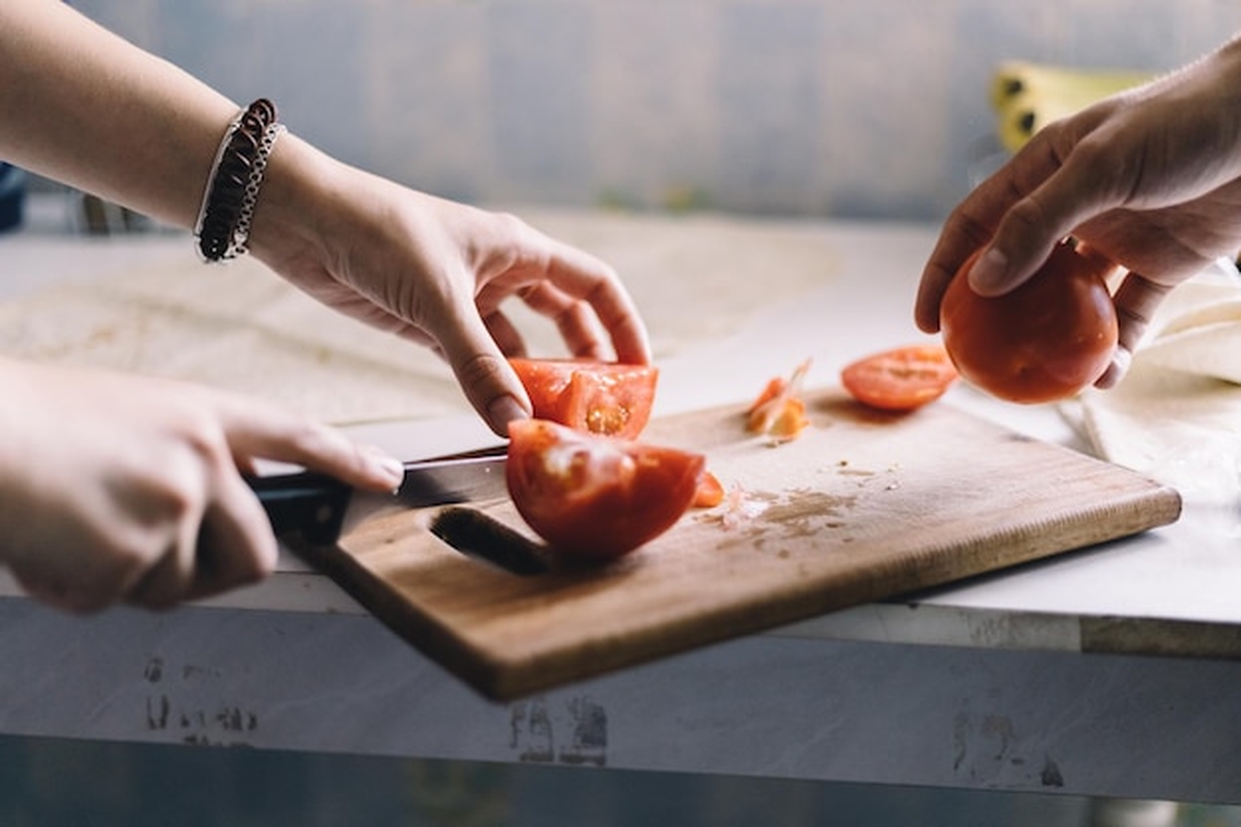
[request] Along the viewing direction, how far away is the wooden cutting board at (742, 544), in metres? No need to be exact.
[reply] 0.74 m.
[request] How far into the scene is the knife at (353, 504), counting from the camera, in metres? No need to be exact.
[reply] 0.76 m.
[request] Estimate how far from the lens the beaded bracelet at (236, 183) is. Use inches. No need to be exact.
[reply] 33 in.
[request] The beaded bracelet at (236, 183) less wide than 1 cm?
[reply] Nope.
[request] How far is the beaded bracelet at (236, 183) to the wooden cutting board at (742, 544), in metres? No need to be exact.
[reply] 0.27 m.
